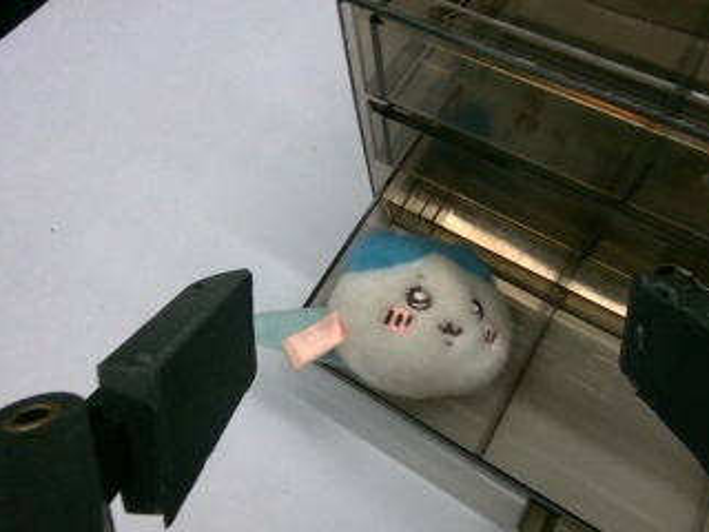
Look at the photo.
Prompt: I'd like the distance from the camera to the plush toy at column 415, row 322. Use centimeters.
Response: The camera is 14.2 cm from the plush toy at column 415, row 322.

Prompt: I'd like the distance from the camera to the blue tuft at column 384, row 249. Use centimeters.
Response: The camera is 15.5 cm from the blue tuft at column 384, row 249.

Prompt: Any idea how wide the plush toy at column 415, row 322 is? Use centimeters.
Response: 6.0 cm, roughly.

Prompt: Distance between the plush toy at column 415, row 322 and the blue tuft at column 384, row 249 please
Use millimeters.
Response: About 27 mm, straight-line.

